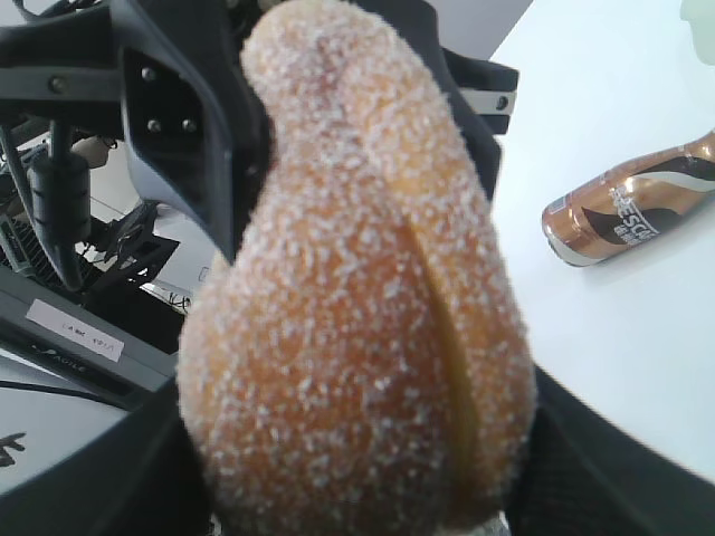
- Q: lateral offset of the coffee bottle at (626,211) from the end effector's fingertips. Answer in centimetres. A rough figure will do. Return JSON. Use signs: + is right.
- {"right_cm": 20}
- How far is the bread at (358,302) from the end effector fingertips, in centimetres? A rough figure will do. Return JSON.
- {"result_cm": 5}
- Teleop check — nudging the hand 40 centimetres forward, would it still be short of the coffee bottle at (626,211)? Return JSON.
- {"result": false}
